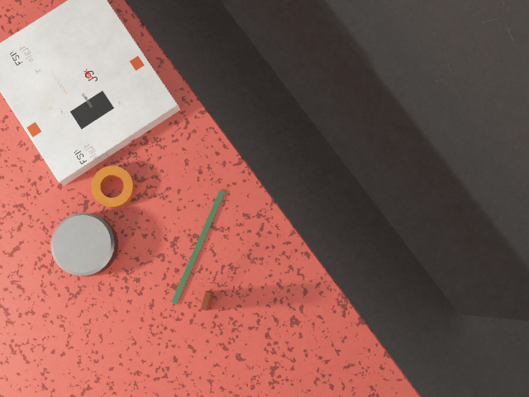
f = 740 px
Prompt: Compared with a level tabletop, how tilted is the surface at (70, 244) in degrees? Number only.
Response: 0

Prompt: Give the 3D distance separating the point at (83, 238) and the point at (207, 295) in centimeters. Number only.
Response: 18.8

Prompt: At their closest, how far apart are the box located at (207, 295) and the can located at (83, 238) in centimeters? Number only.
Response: 13.6

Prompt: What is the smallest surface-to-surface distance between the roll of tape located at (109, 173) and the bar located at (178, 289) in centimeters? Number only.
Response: 10.7

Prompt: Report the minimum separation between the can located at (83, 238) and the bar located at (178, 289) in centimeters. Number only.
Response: 9.4

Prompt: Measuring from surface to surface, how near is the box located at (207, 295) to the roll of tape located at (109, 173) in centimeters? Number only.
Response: 16.6

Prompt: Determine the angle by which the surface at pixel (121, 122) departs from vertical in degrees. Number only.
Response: 90

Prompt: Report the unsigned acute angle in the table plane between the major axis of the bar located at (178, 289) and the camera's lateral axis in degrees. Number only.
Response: 67

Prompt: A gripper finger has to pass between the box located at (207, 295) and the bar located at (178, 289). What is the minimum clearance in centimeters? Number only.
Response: 3.3

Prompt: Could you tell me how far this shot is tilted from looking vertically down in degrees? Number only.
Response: 8

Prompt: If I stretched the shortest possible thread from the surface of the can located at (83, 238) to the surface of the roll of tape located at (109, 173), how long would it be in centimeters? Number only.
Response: 1.6

